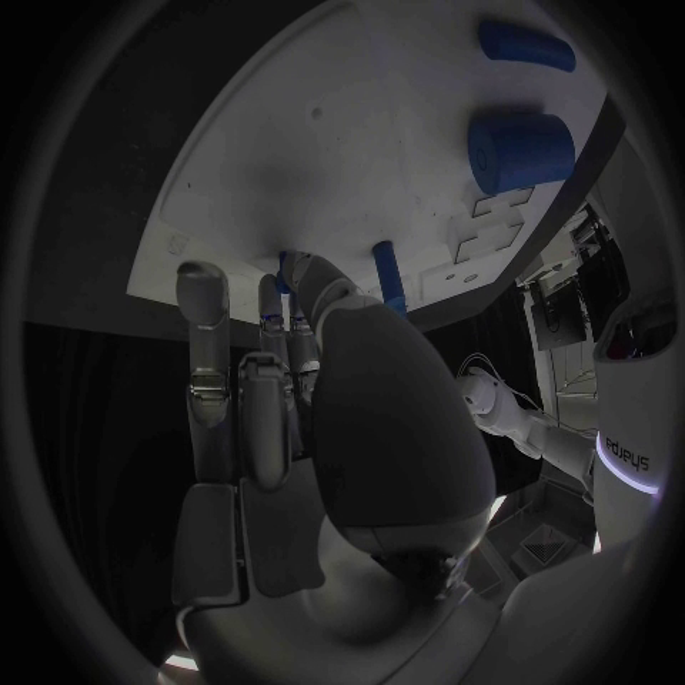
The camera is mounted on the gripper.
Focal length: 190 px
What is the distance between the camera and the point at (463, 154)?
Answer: Somewhere near 0.081 m.
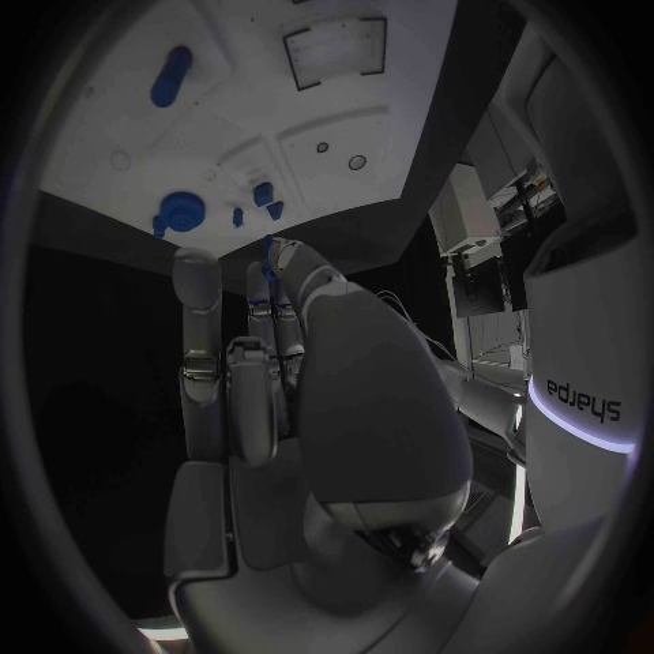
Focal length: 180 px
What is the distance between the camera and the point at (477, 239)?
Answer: Somewhere near 1.052 m.
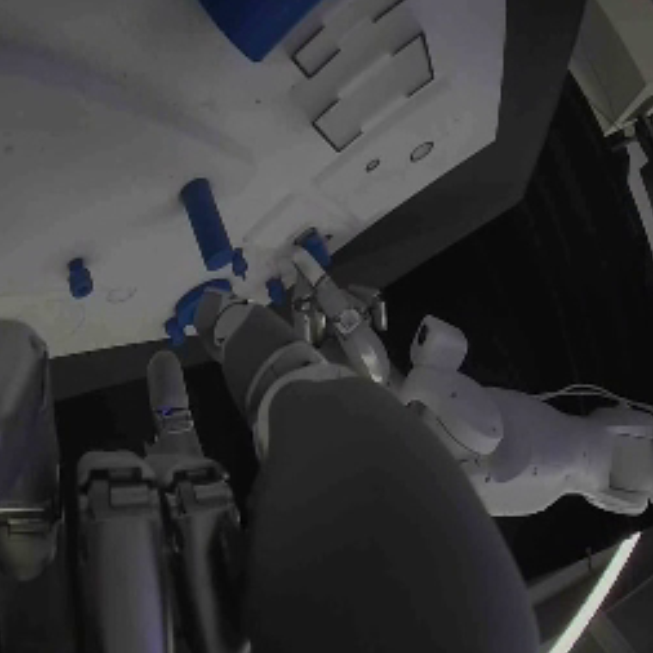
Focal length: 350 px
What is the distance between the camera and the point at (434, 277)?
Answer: Somewhere near 1.348 m.
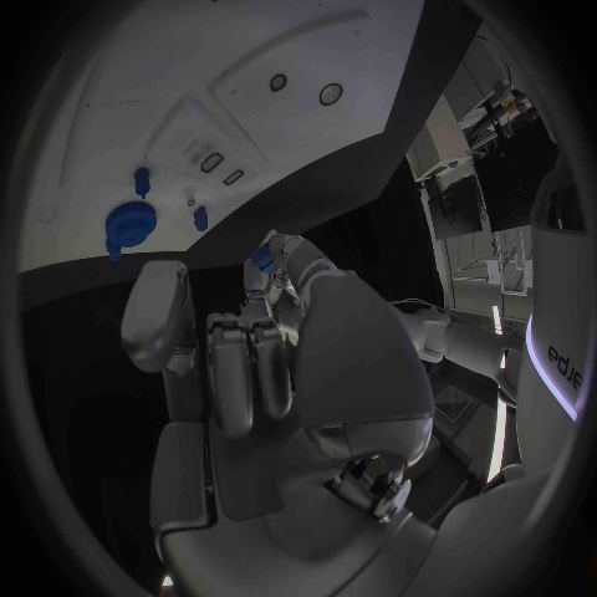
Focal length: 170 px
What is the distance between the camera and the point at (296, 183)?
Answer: Somewhere near 0.259 m.
